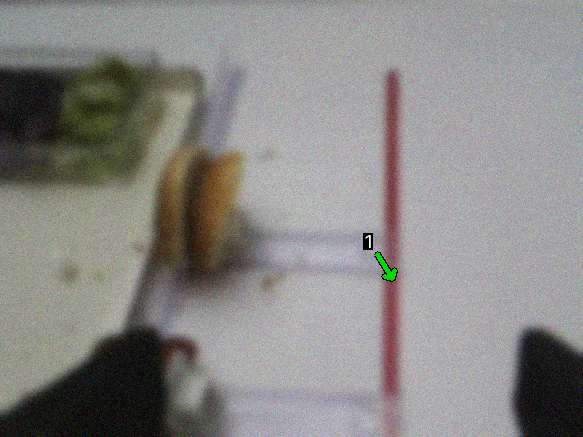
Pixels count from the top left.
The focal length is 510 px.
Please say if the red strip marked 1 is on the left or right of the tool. right
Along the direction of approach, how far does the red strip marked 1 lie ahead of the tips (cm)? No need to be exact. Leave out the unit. 25
